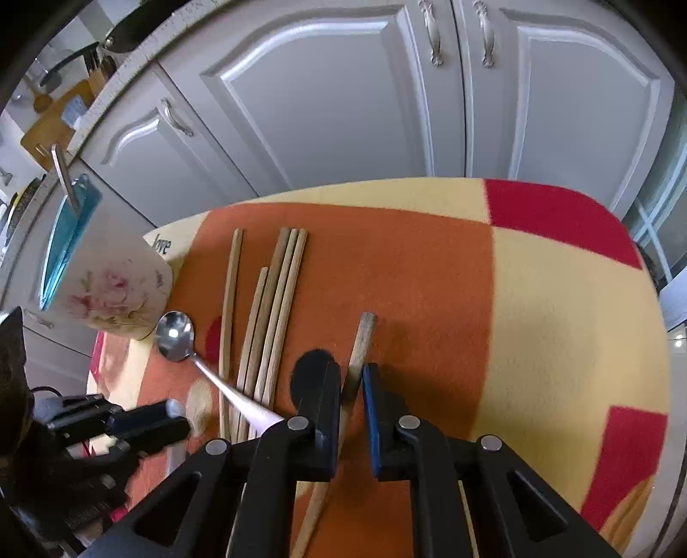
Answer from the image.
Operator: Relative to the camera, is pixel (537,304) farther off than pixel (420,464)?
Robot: Yes.
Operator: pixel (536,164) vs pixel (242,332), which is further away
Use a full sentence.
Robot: Ranking pixel (536,164) and pixel (242,332) by depth, the farther comes out as pixel (536,164).
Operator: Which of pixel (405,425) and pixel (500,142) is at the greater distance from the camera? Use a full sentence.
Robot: Given pixel (405,425) and pixel (500,142), the farther one from the lens is pixel (500,142).
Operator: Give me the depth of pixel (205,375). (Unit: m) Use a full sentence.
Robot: The estimated depth of pixel (205,375) from the camera is 0.165 meters.
